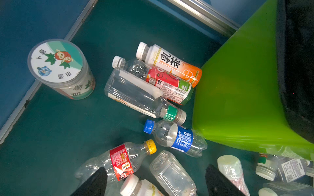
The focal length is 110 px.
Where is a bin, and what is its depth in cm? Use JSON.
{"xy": [238, 94], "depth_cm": 20.0}
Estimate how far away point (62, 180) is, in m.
0.225
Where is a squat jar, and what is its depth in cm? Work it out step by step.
Position in the image: (61, 68)
Edge pixels: (51, 88), (76, 46)
Apparent size = sqrt((76 - 51)^2 + (88 - 46)^2) = 49 px
True size ≈ 8.2 cm
Depth = focal length * true size / apparent size = 110 * 8.2 / 49 = 18.4 cm
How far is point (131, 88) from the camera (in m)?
0.235
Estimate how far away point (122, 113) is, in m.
0.282
